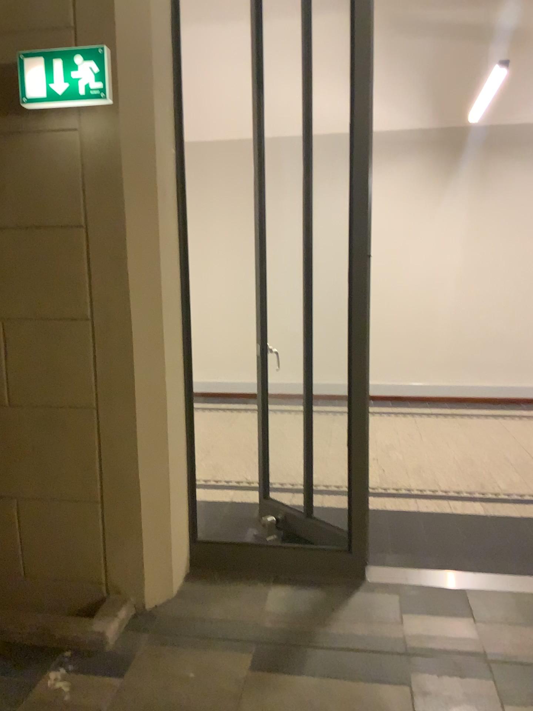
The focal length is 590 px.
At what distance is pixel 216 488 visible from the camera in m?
4.03

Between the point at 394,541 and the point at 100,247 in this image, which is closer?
the point at 100,247

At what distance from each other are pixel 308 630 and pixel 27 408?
1.54 m

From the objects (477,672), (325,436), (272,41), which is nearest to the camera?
(477,672)

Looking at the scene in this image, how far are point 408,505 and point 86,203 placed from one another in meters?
2.63

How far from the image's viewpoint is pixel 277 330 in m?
3.49

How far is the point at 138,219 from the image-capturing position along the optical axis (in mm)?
2514

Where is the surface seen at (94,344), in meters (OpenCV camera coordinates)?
(-0.73, -0.01, 2.54)

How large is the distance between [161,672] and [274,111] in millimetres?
3170

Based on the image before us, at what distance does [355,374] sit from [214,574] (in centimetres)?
120

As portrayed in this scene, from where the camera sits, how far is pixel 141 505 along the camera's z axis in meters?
2.62

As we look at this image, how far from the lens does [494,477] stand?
4164 millimetres

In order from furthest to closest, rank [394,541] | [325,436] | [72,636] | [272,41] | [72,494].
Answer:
[325,436] → [272,41] → [394,541] → [72,494] → [72,636]

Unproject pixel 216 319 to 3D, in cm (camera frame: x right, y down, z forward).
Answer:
(-24, -14, 291)

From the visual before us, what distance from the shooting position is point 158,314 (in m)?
2.59

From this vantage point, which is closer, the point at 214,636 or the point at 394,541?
the point at 214,636

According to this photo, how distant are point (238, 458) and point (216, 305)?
5.54ft

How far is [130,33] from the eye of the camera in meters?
2.41

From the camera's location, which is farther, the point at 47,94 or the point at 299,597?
the point at 299,597

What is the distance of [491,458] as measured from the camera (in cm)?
455

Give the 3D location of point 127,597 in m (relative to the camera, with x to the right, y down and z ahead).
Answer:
(-0.62, 1.12, 2.65)

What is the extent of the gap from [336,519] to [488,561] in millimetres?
835

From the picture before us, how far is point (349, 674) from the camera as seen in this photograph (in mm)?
2195
